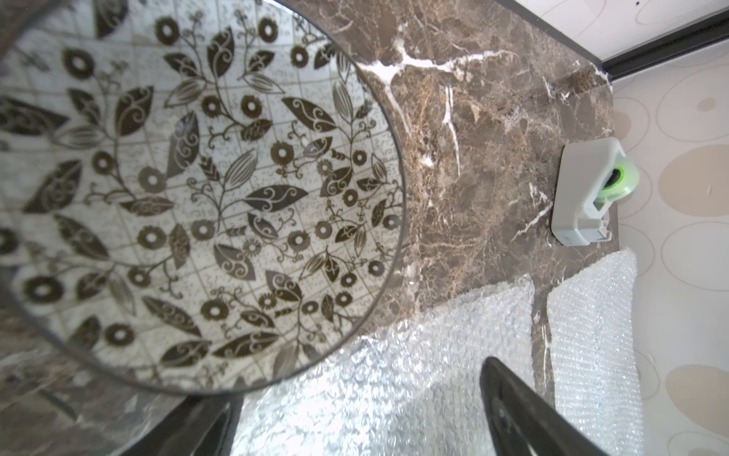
The leaf-pattern bowl at column 205, row 197 is less than 2 inches from camera, true? Yes or no? -> No.
Pixel column 486, row 45 is less than 7 inches from camera, true? Yes or no? -> No.
Pixel column 633, row 219 is less than 8 inches from camera, true? Yes or no? -> No.
Pixel column 553, row 155 is less than 10 inches from camera, true? Yes or no? -> No.
Pixel column 246, row 212 is less than 6.9 inches from camera, true? Yes or no? -> Yes.
